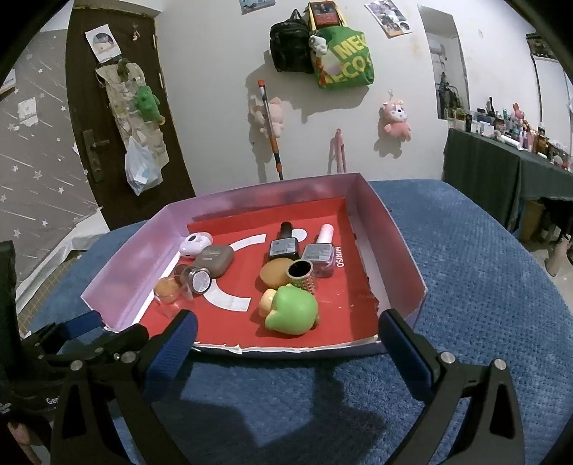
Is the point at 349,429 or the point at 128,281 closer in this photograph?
the point at 349,429

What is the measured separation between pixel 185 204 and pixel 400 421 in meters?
0.384

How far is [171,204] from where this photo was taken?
32.8 cm

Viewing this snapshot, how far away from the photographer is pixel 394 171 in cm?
125.6

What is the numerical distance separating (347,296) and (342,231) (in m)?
0.108

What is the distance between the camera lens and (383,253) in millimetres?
196

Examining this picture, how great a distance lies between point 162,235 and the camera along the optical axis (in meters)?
0.319

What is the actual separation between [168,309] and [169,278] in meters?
0.040

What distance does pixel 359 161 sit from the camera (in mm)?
1260

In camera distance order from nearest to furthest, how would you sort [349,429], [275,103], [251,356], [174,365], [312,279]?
[174,365] → [349,429] → [251,356] → [312,279] → [275,103]

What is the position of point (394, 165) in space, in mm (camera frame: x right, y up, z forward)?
(698, 545, 1233)

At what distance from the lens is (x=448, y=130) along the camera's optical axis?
1.002 meters

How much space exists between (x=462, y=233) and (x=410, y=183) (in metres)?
0.194

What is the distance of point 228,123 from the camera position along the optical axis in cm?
120.0

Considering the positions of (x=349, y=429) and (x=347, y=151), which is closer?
(x=349, y=429)

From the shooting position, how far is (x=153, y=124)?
3.157 feet

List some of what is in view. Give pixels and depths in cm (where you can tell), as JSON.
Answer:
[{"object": "door", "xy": [107, 118]}, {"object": "blue textured cloth", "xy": [483, 286]}, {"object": "pink-walled tray", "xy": [390, 229], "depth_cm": 17.2}, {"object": "grey eyeshadow case", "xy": [214, 260], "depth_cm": 25.7}, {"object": "white case", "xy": [195, 245], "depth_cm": 28.6}, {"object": "clear cup", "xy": [168, 292]}]

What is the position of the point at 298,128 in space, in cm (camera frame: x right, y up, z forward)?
(7.1, 72.8, 118.4)
